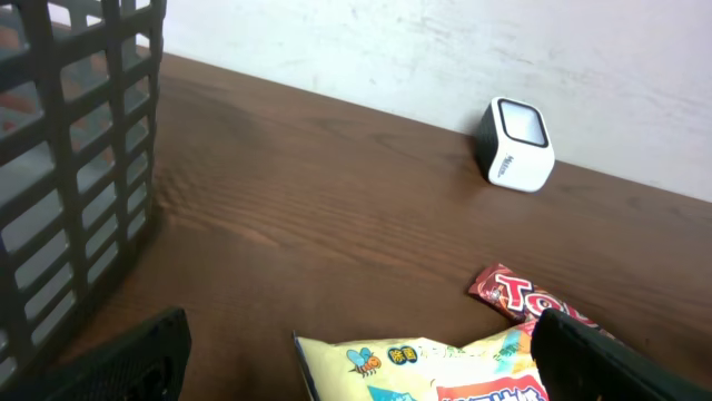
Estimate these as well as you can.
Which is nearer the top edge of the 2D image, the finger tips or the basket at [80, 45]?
The basket at [80, 45].
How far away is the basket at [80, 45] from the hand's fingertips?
Around 13.5 cm.
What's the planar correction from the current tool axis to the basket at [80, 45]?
Left: 9.7 cm / up: 6.6 cm.
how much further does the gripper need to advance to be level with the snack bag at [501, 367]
Around 9.0 cm.
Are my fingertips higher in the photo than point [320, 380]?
Yes.
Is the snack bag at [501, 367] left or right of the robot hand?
Right.
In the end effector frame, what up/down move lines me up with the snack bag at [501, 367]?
Down: 12.5 cm.
